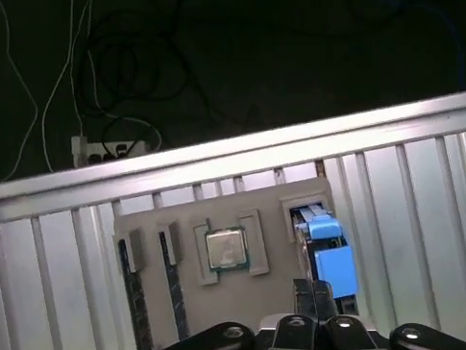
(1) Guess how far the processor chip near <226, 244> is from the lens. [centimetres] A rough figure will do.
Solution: Depth: 34 cm.
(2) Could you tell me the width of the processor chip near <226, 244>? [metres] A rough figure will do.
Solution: Just about 0.03 m.
